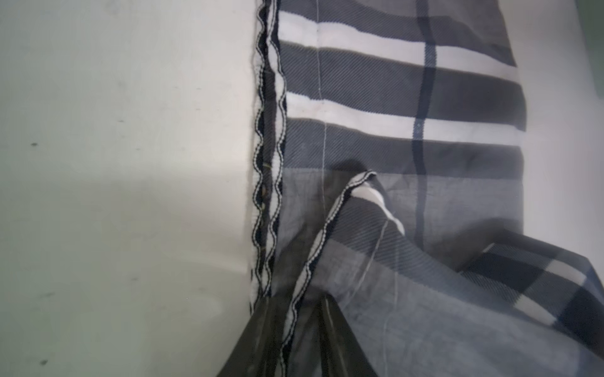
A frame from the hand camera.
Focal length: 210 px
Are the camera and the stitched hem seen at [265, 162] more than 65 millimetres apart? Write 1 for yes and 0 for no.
1
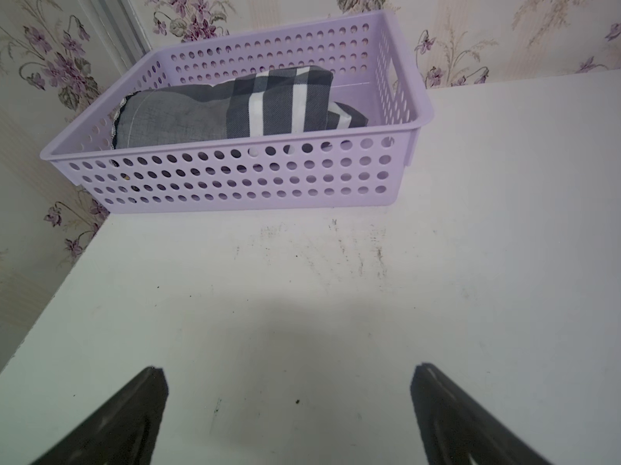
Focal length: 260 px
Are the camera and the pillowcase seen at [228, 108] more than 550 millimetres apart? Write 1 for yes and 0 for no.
0
